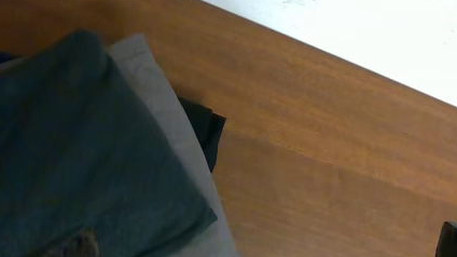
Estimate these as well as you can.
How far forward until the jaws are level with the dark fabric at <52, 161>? 13.4 cm
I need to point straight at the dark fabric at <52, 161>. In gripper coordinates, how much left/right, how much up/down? Left: 15.2 cm / down: 6.2 cm
